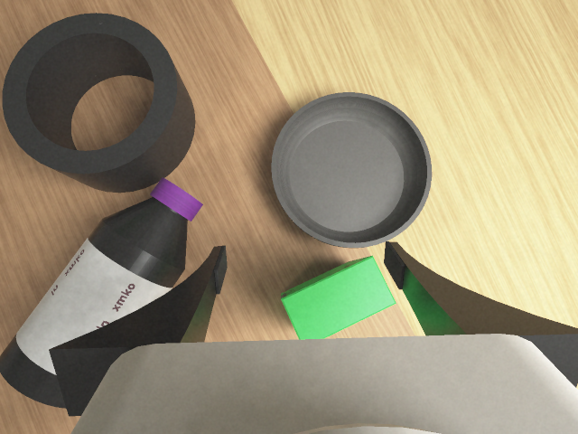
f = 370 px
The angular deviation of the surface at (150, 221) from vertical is 59°.
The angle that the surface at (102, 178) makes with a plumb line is 0°.
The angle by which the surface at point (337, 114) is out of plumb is 45°.
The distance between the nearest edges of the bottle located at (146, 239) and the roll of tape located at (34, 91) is 1.2cm.
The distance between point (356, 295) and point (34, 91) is 22.8cm.
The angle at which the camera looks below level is 80°.
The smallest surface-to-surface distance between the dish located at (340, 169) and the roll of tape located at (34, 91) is 6.1cm.
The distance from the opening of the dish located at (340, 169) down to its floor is 1.8cm.
